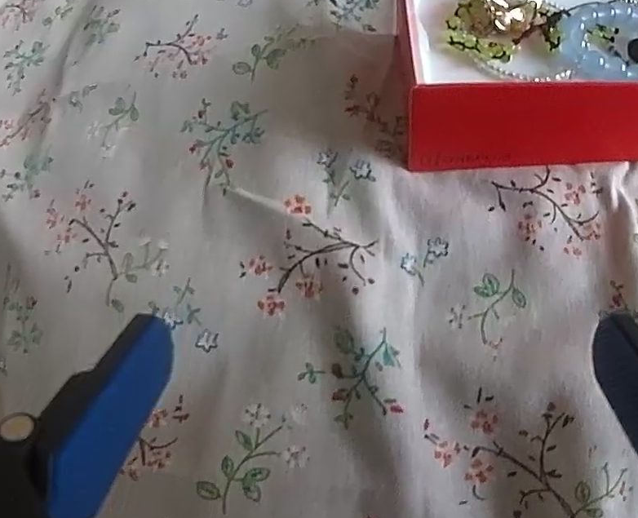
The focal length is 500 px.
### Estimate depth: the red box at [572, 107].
0.175 m

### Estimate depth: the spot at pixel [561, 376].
0.179 m

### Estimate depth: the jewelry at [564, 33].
0.192 m

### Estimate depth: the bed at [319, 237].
0.212 m

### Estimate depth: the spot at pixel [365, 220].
0.215 m

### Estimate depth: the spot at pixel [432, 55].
0.201 m

